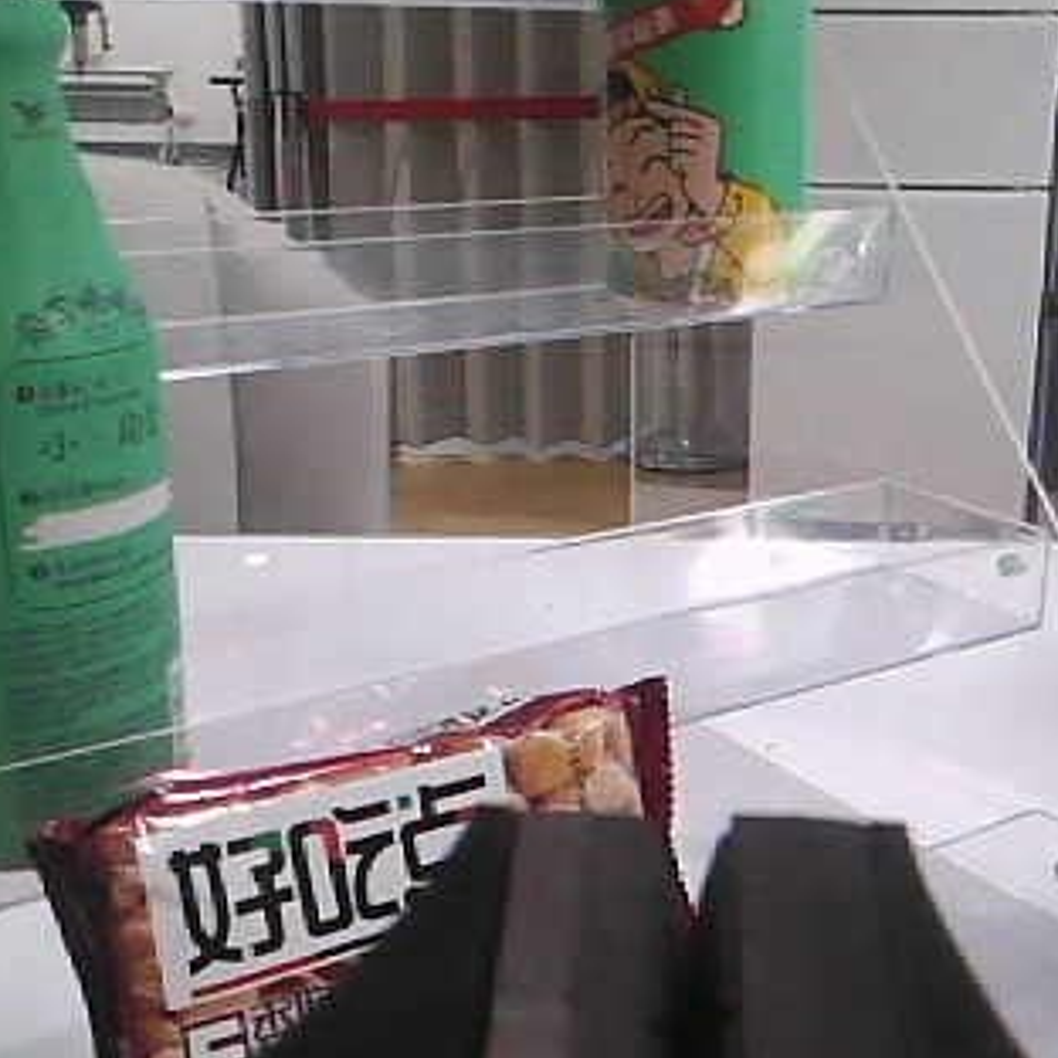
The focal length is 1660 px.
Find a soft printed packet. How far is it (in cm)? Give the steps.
Location: (218, 900)
Edges: (83, 987), (668, 743)
Apparent size = sqrt((668 - 83)^2 + (987 - 743)^2) = 634 px
Physical size ≈ 13.8 cm
Depth = focal length * physical size / apparent size = 1660 * 13.8 / 634 = 36.1 cm
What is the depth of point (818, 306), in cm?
54.2
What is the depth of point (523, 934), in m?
0.095
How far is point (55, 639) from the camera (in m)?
0.347
